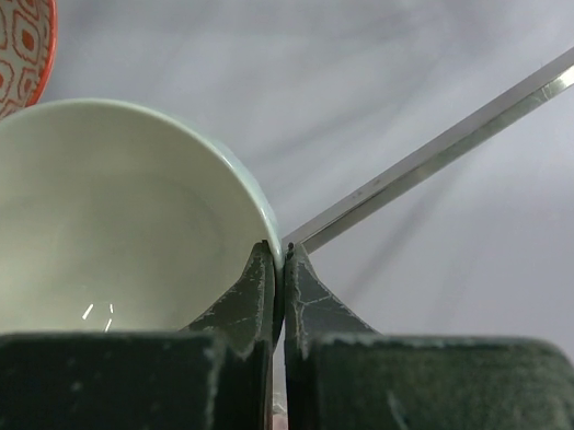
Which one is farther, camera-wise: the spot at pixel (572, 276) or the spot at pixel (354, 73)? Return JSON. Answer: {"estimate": "spot at pixel (572, 276)"}
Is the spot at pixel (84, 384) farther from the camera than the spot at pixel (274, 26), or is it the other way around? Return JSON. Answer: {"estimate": "spot at pixel (274, 26)"}
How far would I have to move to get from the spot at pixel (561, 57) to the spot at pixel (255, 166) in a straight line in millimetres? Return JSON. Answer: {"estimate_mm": 192}
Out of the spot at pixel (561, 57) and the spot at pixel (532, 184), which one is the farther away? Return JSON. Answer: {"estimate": "spot at pixel (532, 184)"}
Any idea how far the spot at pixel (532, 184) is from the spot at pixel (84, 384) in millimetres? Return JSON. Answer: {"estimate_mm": 361}
